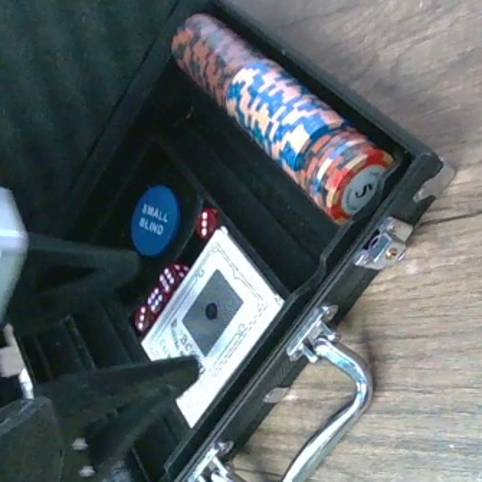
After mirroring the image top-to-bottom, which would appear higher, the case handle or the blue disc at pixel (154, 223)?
the case handle

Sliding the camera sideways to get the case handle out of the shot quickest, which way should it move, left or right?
left

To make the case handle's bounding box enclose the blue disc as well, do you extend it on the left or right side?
left

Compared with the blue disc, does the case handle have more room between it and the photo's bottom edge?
no

